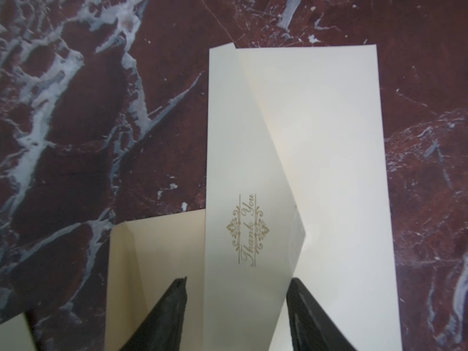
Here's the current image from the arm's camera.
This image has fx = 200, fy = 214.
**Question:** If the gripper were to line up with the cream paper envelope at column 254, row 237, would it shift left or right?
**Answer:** To line up with the cream paper envelope at column 254, row 237, the gripper must shift right.

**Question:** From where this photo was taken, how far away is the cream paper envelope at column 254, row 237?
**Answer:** The cream paper envelope at column 254, row 237 appears at a camera distance of 120mm.

